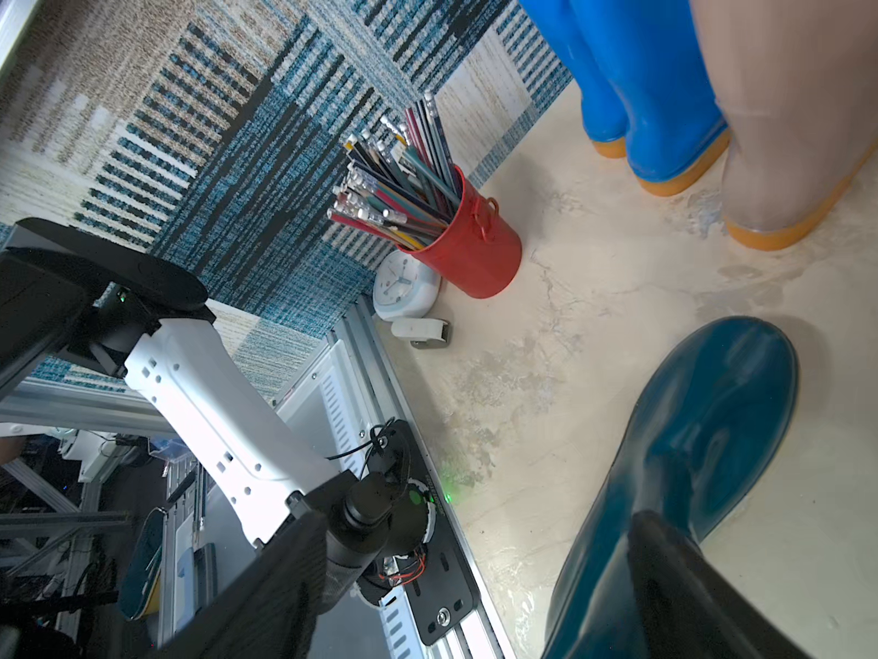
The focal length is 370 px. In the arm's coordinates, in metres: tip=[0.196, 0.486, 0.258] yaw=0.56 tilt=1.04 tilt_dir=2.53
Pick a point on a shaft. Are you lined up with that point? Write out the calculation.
Shaft: pixel (698, 433)
Going straight down, the gripper lands at: (656, 527)
Offset right in the image ≈ 0.044 m
Offset up in the image ≈ 0.053 m
Image right, in the arm's axes = (cos(yaw), sin(yaw)) = (cos(0.56), sin(0.56)) = (0.847, 0.531)
Image up, in the arm's axes = (-sin(yaw), cos(yaw)) = (-0.531, 0.847)
Move = offset right * image right + offset up * image up = 0.044 * (0.847, 0.531) + 0.053 * (-0.531, 0.847) = (0.009, 0.068) m
Target = tip + move = (0.196, 0.486) + (0.009, 0.068) = (0.205, 0.554) m
Distance to move = sqrt(0.009^2 + 0.068^2) = 0.069 m
Lined up (within 0.02 m)? 0.069 >= 0.02, so no
